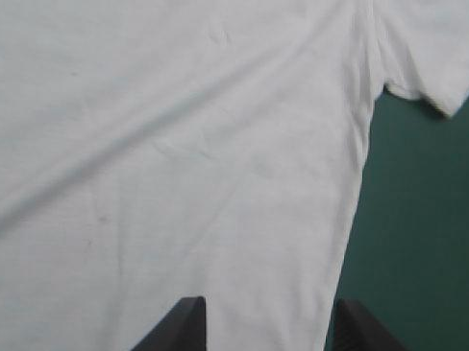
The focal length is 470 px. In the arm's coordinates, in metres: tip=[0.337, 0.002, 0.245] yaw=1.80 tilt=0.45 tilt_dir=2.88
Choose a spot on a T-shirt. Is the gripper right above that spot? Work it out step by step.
T-shirt: at (164, 151)
Where the gripper would land: (203, 267)
Error right in the image ≈ -0.025 m
Error up in the image ≈ 0.069 m
Image right, in the arm's axes = (cos(yaw), sin(yaw)) = (cos(1.80), sin(1.80)) = (-0.227, 0.974)
Image up, in the arm's axes = (-sin(yaw), cos(yaw)) = (-0.974, -0.227)
Move = error right * image right + error up * image up = -0.025 * (-0.227, 0.974) + 0.069 * (-0.974, -0.227) = (-0.062, -0.040) m
New position = tip + move = (0.337, 0.002) + (-0.062, -0.040) = (0.275, -0.038) m
Distance to move = sqrt((-0.062)^2 + (-0.040)^2) = 0.074 m
Lined up (within 0.02 m)? 0.074 >= 0.02, so no
